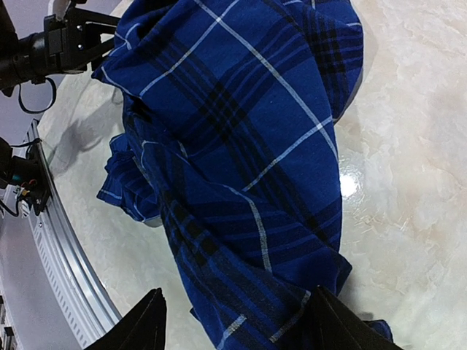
| the plaid cloth located at 236,87 distance to camera | 180 millimeters |
